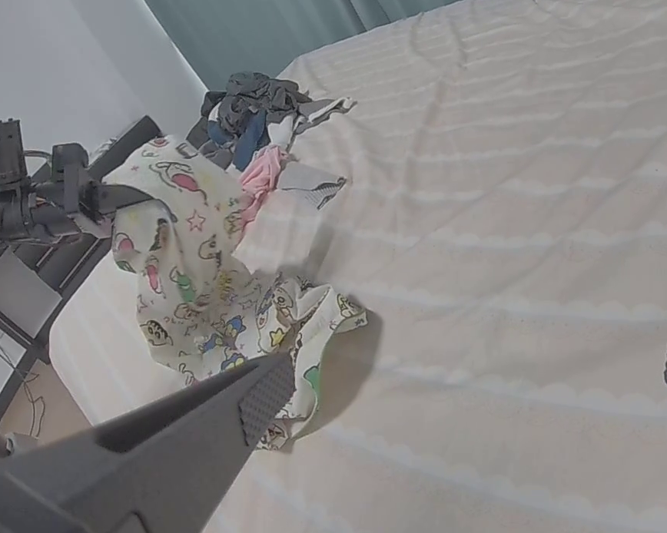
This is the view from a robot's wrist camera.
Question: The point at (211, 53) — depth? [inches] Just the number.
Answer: 94.5

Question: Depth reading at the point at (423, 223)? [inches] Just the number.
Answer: 19.7

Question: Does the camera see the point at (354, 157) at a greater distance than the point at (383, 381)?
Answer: yes

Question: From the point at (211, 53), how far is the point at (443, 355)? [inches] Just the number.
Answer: 103.9

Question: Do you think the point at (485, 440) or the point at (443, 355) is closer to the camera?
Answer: point at (485, 440)

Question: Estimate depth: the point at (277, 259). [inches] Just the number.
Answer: 25.6

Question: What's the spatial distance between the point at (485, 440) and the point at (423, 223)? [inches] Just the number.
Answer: 11.0

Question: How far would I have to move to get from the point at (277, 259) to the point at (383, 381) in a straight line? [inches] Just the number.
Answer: 12.2

